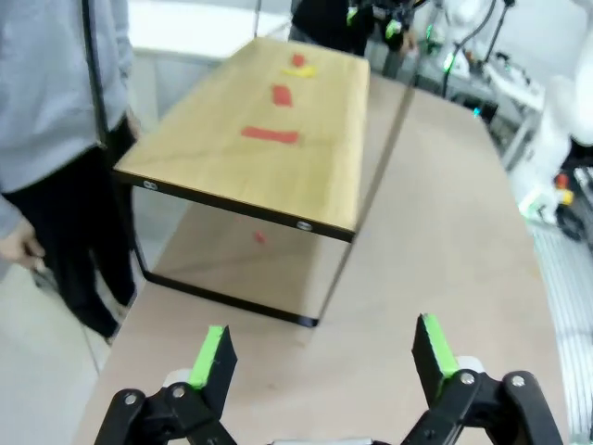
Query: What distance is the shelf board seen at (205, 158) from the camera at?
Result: Approximately 272 mm.
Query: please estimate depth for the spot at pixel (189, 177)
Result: I'd say 253 mm.
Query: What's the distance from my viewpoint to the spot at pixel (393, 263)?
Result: The camera is 442 mm from the spot at pixel (393, 263).
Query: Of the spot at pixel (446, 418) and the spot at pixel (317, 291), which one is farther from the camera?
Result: The spot at pixel (317, 291) is more distant.
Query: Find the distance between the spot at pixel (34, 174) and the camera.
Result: It's about 366 mm away.
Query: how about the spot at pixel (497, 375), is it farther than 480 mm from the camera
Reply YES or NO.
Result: NO
